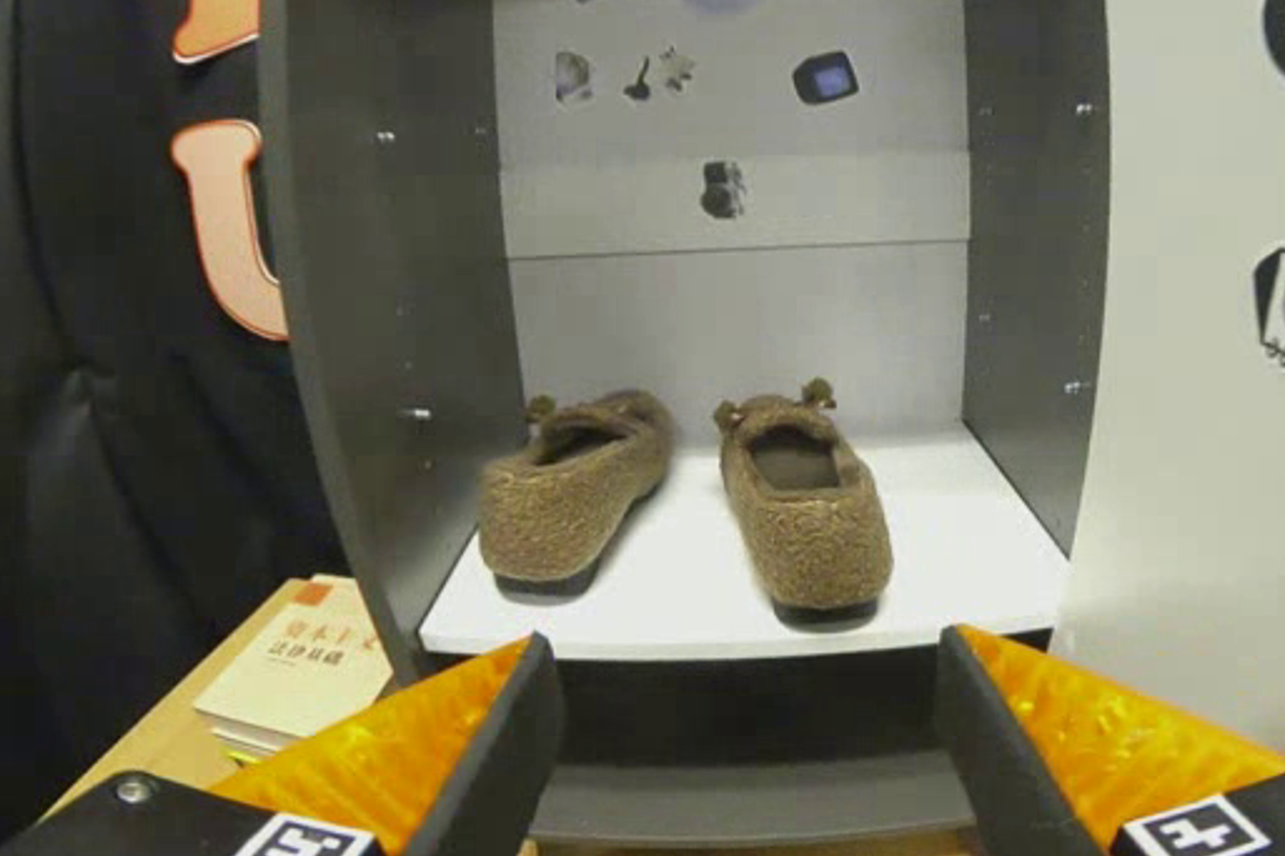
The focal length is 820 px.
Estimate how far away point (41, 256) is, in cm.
76.6
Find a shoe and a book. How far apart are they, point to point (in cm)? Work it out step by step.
Shoe: pixel (787, 454), depth ~ 47.4 cm
Book: pixel (309, 672), depth ~ 53.5 cm
Offset in the image plane ~ 44.5 cm
Depth offset = 53.5 - 47.4 = 6.1 cm
Straight-line distance = sqrt(offset in the image plane**2 + depth offset**2) = sqrt(44.5**2 + 6.1**2) = 44.9 cm
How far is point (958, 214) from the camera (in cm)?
58.1
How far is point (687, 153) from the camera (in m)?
0.575
